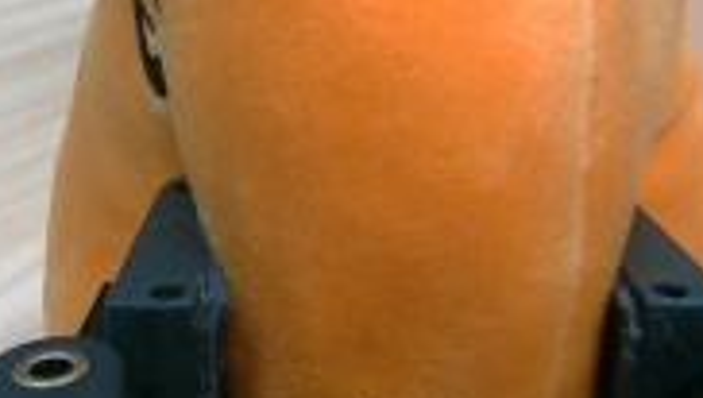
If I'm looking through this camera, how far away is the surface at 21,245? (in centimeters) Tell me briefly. 25.1 cm from the camera.
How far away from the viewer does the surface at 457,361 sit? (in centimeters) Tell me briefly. Somewhere near 7.9 cm.
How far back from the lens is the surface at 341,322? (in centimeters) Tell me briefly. About 7.9 cm.
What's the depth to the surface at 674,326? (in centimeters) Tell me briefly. Looks like 8.1 cm.
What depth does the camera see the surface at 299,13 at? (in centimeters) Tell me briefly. The depth is 7.6 cm.
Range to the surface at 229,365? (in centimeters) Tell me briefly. Roughly 8.4 cm from the viewpoint.
